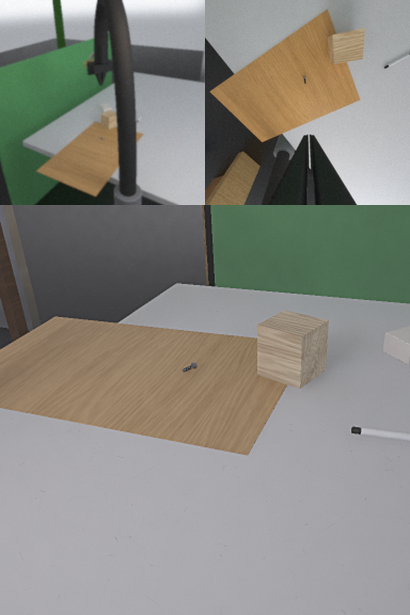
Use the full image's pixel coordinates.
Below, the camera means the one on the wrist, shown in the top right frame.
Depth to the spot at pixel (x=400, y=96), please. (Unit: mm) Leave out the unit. 343
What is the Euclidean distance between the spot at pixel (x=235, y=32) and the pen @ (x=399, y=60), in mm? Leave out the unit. 439
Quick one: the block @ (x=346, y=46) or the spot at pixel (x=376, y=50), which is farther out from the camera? spot at pixel (x=376, y=50)
